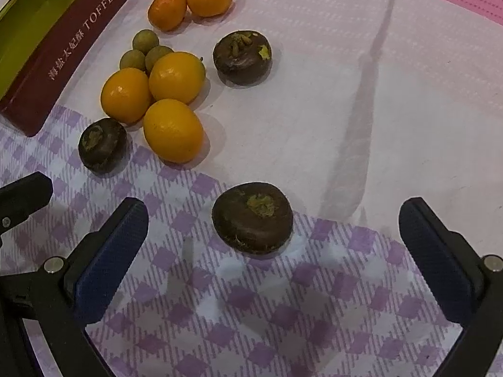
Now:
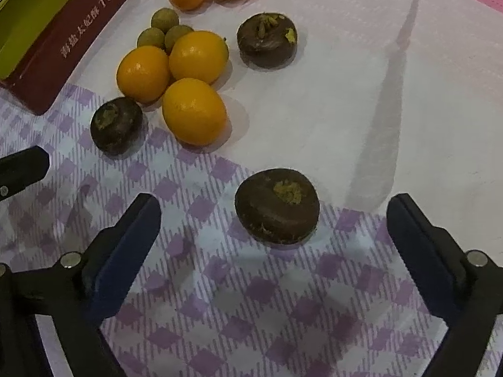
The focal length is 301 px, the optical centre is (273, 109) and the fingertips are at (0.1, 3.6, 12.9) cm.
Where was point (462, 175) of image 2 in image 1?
[439, 181]
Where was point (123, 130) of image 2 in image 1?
[108, 151]
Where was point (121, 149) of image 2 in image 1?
[107, 168]
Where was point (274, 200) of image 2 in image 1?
[247, 213]
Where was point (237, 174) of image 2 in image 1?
[216, 189]
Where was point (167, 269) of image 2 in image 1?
[154, 280]
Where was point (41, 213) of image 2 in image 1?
[36, 230]
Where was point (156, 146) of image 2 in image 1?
[140, 164]
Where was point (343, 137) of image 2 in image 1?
[317, 149]
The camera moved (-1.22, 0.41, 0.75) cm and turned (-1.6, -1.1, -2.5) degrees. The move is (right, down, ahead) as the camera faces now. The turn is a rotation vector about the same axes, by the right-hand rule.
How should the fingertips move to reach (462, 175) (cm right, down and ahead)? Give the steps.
In image 1: (439, 181)
Lens distortion: too large to triangulate
Depth ≈ 15.0 cm
Right of the camera ≈ 11.2 cm
Down from the camera ≈ 3.9 cm
Offset = (right, down, depth) - fingertips = (11.2, 3.9, 15.0) - (0.1, 3.6, 12.9) = (11.1, 0.3, 2.1) cm
Between the fingers? no
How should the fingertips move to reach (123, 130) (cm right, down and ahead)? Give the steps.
In image 1: (108, 151)
Lens distortion: too large to triangulate
Depth ≈ 16.0 cm
Right of the camera ≈ -8.8 cm
Down from the camera ≈ 1.3 cm
Offset = (right, down, depth) - fingertips = (-8.8, 1.3, 16.0) - (0.1, 3.6, 12.9) = (-8.9, -2.3, 3.1) cm
Between the fingers? no
